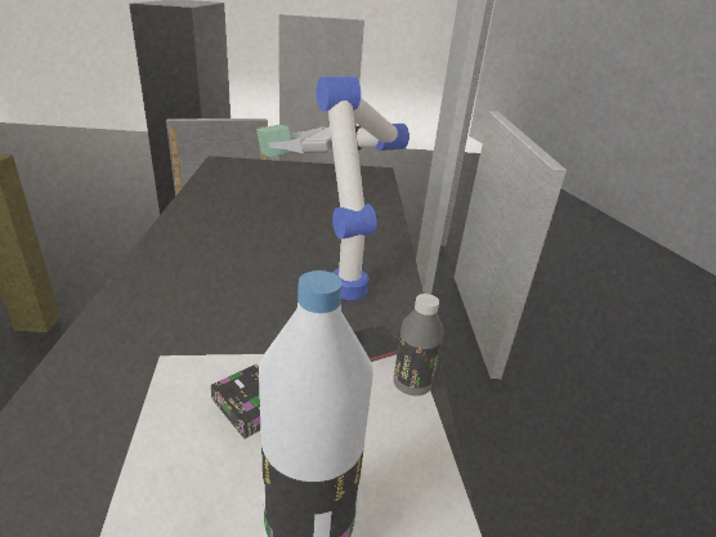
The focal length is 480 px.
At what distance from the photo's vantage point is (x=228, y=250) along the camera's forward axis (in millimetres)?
998

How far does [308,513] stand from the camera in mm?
393

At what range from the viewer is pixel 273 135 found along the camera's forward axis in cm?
110.8

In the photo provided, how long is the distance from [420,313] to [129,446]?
392 mm

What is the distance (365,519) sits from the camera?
51.2cm

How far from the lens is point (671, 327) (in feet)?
8.133

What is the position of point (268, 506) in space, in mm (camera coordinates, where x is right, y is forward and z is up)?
(-78, 418, -209)

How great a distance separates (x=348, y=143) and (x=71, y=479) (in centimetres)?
59.9

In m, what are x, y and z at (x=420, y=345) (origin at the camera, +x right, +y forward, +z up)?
(0.081, 0.633, -0.101)

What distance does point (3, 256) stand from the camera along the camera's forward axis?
1.860m

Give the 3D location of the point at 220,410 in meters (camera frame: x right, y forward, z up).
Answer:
(-0.179, 0.623, -0.185)

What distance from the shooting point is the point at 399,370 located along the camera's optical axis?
671mm

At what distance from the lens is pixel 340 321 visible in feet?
1.119

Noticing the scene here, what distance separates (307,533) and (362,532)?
115 mm

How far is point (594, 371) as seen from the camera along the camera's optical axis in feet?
7.003

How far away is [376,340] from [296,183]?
28.36 inches

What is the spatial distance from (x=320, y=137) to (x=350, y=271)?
357 millimetres

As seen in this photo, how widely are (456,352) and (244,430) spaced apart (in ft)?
5.585
